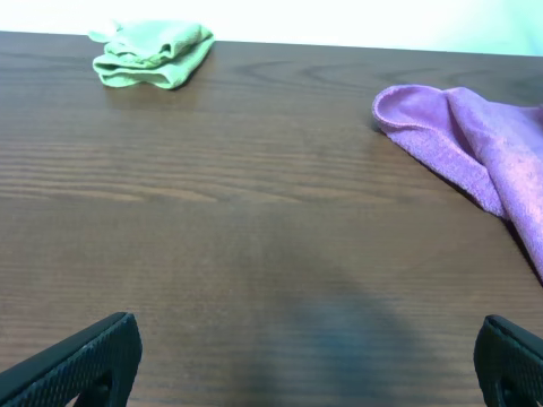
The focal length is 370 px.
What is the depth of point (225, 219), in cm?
30.4
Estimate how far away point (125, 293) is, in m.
0.25
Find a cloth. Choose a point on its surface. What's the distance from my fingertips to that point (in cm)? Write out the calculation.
Where the fingertips would meet: at (301, 334), depth ≈ 9.5 cm
Cloth: at (155, 50), depth ≈ 42.8 cm
Forward = object depth − fingertip depth = 42.8 − 9.5 = 33.3 cm
Right of the fingertips ≈ -17.5 cm
Down from the fingertips ≈ -21.5 cm
Straight-line distance = √(forward² + right² + down²) = √(33.3² + (-17.5)² + (-21.5)²) = 43.3 cm
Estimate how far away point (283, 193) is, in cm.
33.1
